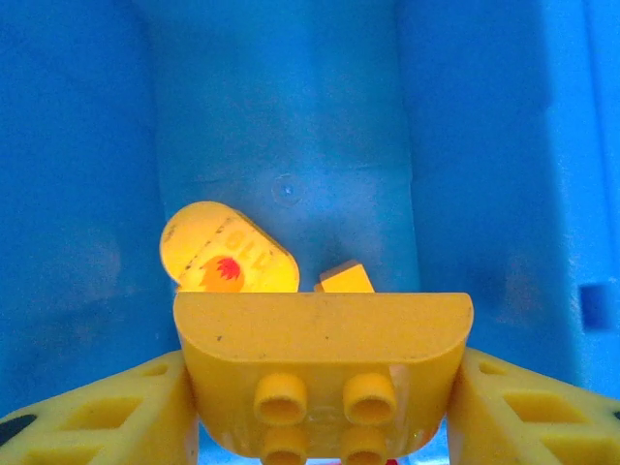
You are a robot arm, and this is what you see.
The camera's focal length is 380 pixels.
Find which of the orange brick seen at (325, 333) and the spot at (43, 80) lies farther from the camera.
A) the spot at (43, 80)
B) the orange brick seen at (325, 333)
Answer: A)
Find which of the spot at (329, 387) and the spot at (328, 46) lies farther from the camera.
A) the spot at (328, 46)
B) the spot at (329, 387)
Answer: A)
Find which of the spot at (81, 391) and the spot at (477, 299) lies farther from the camera.
A) the spot at (81, 391)
B) the spot at (477, 299)
Answer: B)
Find which of the spot at (231, 267) and the spot at (585, 108) lies farther from the camera.
A) the spot at (231, 267)
B) the spot at (585, 108)
Answer: A)
How far from the spot at (231, 267) is the orange brick seen at (325, 333)?
A) 6 cm
B) 16 cm
C) 10 cm
Answer: C)
